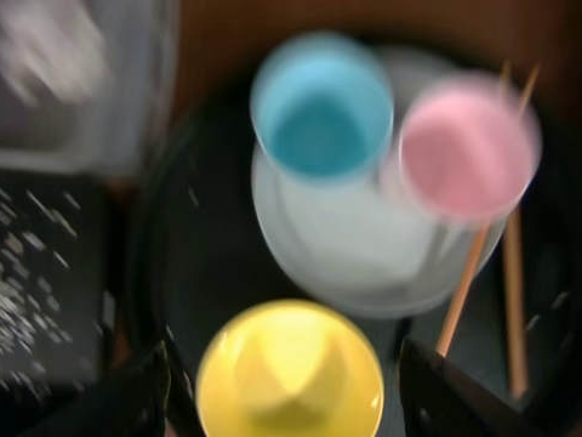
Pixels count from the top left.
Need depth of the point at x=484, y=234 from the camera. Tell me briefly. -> Roughly 29.2 centimeters from the viewpoint.
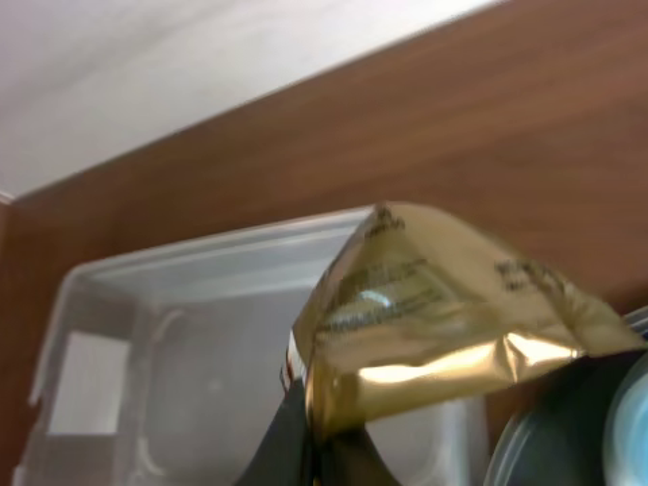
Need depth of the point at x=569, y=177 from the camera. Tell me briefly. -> Roughly 33.8 centimeters from the viewpoint.
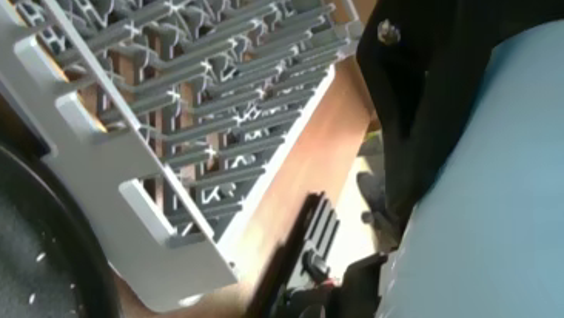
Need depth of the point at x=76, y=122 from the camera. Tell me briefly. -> Roughly 35.8 centimeters from the viewpoint.
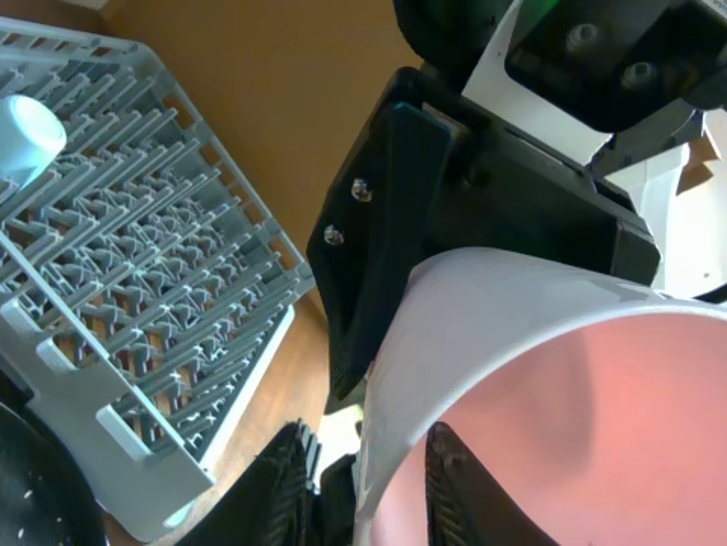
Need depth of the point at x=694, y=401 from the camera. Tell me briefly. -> Roughly 11.6 centimeters from the viewpoint.
